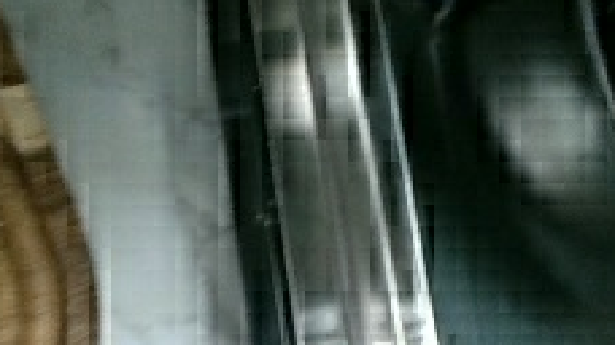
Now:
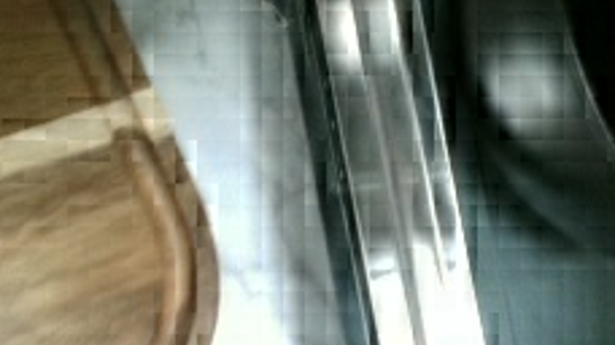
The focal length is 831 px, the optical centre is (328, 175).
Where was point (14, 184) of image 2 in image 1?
out of view
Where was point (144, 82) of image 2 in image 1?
[17, 77]
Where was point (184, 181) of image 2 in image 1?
[61, 207]
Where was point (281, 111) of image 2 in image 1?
[215, 129]
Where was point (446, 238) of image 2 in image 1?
[406, 297]
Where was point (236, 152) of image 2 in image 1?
[151, 177]
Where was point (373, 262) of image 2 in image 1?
[309, 325]
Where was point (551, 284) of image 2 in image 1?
out of view
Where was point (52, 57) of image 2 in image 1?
out of view
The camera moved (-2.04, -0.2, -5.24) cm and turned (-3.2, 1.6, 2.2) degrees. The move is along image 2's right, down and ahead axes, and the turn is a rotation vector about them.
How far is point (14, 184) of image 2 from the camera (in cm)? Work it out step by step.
In image 1: out of view, so can't triangulate
Depth by eye: about 19.8 cm
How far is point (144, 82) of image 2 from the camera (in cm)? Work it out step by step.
In image 1: (17, 77)
Lens distortion: small
Without the rotation = (17, 77) rotated by (3.2, -1.6, -2.2) degrees = (-17, 41)
Parallax in x = -17 - 144 = -161 px
Pixels from centre = -17 - 328 = -345 px
Depth = (focal length * move right - pixels from centre * move ahead) / parallax = (831 * (-2.04) - (-345) * (-5.24)) / (-161) = (-1695.24 - 1807.8) / (-161) = -3503.04 / (-161) = 21.8 cm
